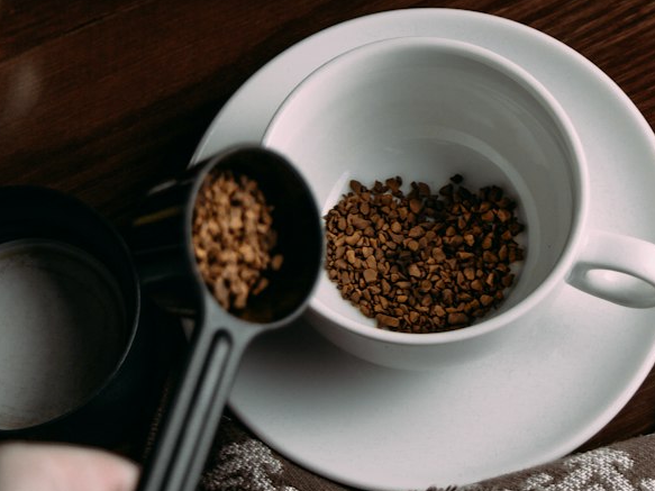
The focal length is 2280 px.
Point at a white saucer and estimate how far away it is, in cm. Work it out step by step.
Position in the image: (515, 373)
Edges: (380, 488), (575, 53)
Size in pixels = sqrt((575 - 380)**2 + (488 - 53)**2) = 477 px
True size ~ 13.2 cm
Distance from the camera = focal length * true size / size in pixels = 2280 * 13.2 / 477 = 63.1 cm
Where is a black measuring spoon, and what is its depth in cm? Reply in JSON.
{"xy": [207, 333], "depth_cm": 56.0}
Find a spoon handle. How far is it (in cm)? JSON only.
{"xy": [174, 458], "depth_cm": 53.6}
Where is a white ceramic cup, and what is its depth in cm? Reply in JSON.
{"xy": [475, 145], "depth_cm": 67.7}
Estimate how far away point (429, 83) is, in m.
0.658
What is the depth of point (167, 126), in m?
0.681
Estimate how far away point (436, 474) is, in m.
0.626
